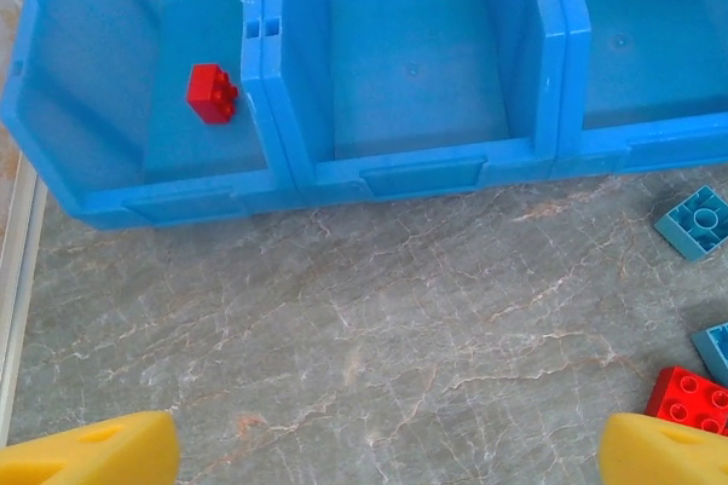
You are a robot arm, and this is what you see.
Q1. What distance along the pointing axis separates the jaws from the blue brick seen at (703, 221)?
Options: 43.6 cm | 20.1 cm
A1. 20.1 cm

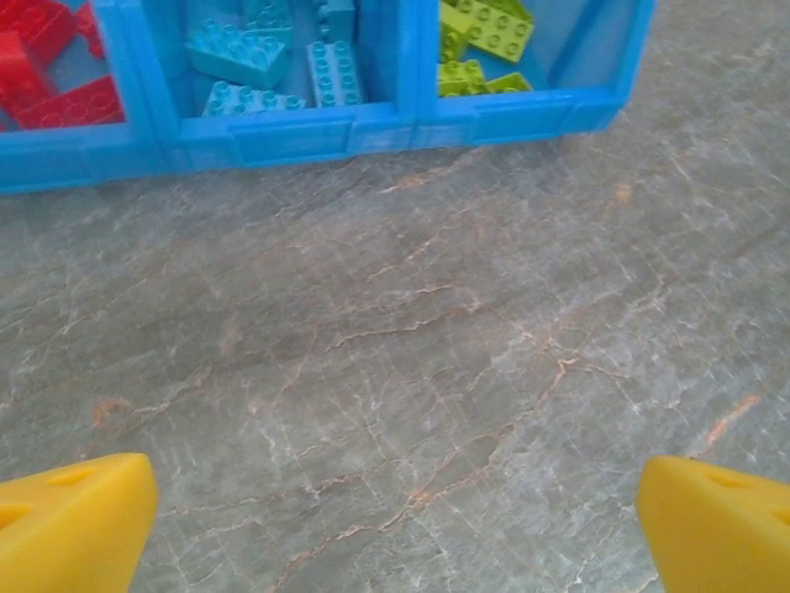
Q2. What distance along the pointing axis separates the jaws from the blue lego seen at (333, 62)?
Options: 32.1 cm | 56.8 cm | 100.5 cm
A2. 32.1 cm

